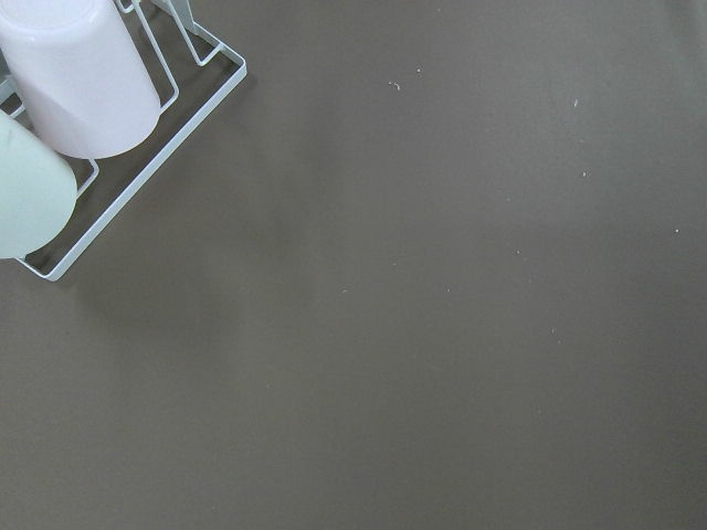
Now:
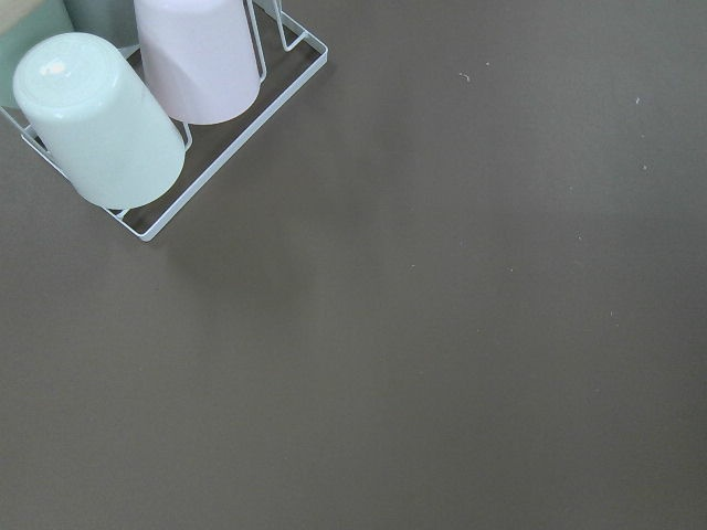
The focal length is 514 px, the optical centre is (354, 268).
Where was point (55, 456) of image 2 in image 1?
out of view
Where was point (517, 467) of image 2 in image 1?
out of view
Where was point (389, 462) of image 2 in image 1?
out of view
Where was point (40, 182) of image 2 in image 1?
out of view
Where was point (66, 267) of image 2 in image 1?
out of view
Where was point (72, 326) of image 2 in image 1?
out of view
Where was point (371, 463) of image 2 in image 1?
out of view
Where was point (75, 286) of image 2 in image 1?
out of view
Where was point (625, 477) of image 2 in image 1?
out of view
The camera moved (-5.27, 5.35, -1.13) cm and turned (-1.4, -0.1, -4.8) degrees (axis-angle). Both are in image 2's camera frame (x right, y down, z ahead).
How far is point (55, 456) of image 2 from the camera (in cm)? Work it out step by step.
In image 1: out of view, so can't triangulate
Depth by eye ~ 36.0 cm
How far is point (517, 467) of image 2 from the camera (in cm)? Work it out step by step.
In image 1: out of view, so can't triangulate
Depth by eye ~ 39.0 cm
